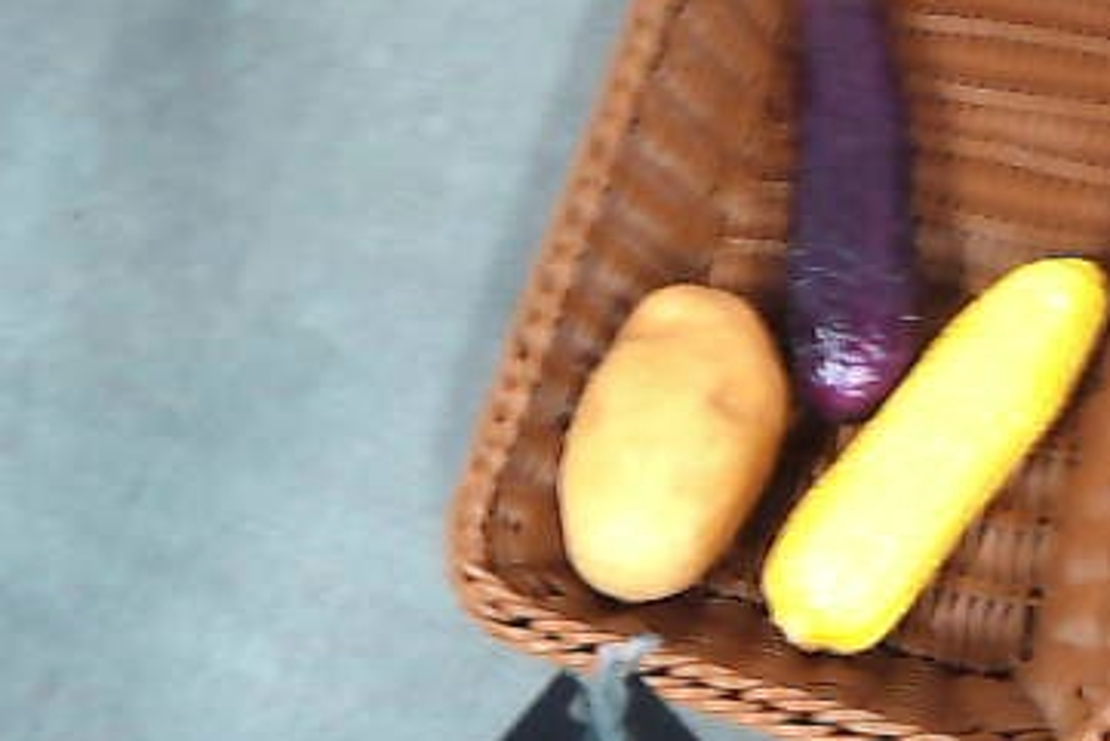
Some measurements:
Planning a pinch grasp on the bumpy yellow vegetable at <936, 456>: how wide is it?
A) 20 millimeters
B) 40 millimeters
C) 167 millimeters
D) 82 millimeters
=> B)
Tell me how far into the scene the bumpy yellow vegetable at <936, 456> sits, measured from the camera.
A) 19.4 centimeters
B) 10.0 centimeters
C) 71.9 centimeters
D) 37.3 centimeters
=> D)
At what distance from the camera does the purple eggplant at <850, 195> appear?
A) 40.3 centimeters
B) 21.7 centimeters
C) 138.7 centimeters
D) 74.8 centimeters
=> A)
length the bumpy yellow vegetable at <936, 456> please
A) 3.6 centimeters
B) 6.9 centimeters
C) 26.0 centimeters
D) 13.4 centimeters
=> D)
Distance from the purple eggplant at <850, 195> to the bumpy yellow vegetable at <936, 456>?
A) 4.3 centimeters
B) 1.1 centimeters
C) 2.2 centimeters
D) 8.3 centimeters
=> D)
